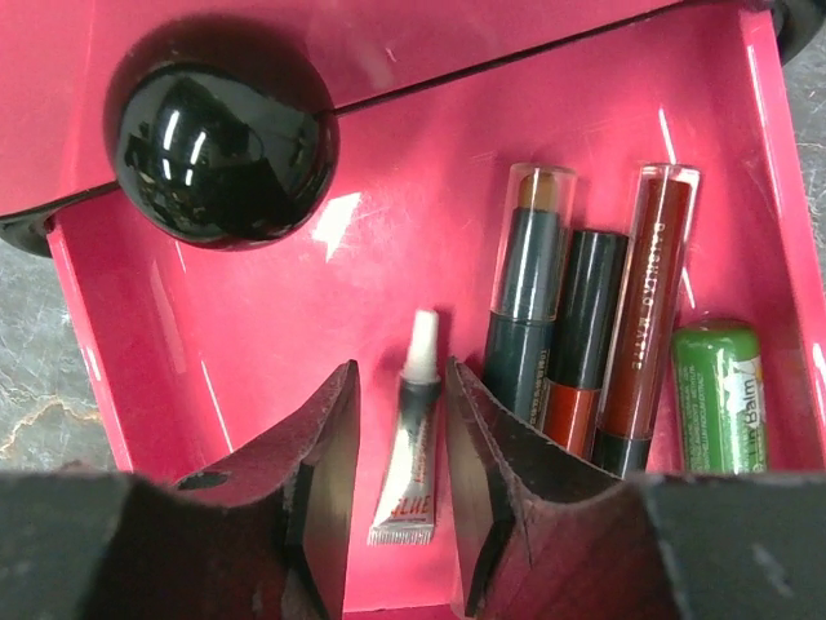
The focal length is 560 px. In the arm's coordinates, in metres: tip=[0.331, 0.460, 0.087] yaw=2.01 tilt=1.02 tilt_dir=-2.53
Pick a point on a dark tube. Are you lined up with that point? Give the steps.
Dark tube: at (670, 181)
Where the gripper would land if it went straight down: (403, 374)
Offset right in the picture ~ 0.067 m
Offset up in the picture ~ 0.045 m
Picture right, in the arm's axes = (cos(yaw), sin(yaw)) = (cos(2.01), sin(2.01)) = (-0.425, 0.905)
Picture up, in the arm's axes = (-sin(yaw), cos(yaw)) = (-0.905, -0.425)
Move = offset right * picture right + offset up * picture up = 0.067 * (-0.425, 0.905) + 0.045 * (-0.905, -0.425) = (-0.069, 0.042) m
Goal = tip + move = (0.331, 0.460) + (-0.069, 0.042) = (0.262, 0.502) m
Distance to move = sqrt((-0.069)**2 + 0.042**2) = 0.081 m
Lined up (within 0.02 m)? 0.081 >= 0.02, so no
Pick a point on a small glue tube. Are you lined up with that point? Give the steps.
Small glue tube: at (404, 522)
Where the gripper would land if it went straight down: (403, 374)
Offset right in the picture ~ -0.002 m
Offset up in the picture ~ -0.041 m
Picture right, in the arm's axes = (cos(yaw), sin(yaw)) = (cos(2.01), sin(2.01)) = (-0.425, 0.905)
Picture up, in the arm's axes = (-sin(yaw), cos(yaw)) = (-0.905, -0.425)
Move = offset right * picture right + offset up * picture up = -0.002 * (-0.425, 0.905) + (-0.041) * (-0.905, -0.425) = (0.038, 0.016) m
Goal = tip + move = (0.331, 0.460) + (0.038, 0.016) = (0.369, 0.476) m
Distance to move = sqrt(0.038**2 + 0.016**2) = 0.041 m
Lined up (within 0.02 m)? 0.041 >= 0.02, so no
